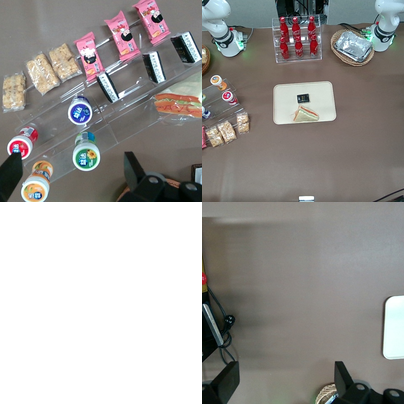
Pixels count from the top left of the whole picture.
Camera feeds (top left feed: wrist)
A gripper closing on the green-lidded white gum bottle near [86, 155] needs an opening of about 52 millimeters.
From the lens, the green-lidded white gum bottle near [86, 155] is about 343 millimeters away.
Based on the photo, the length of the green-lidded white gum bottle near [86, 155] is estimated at 89 millimeters.
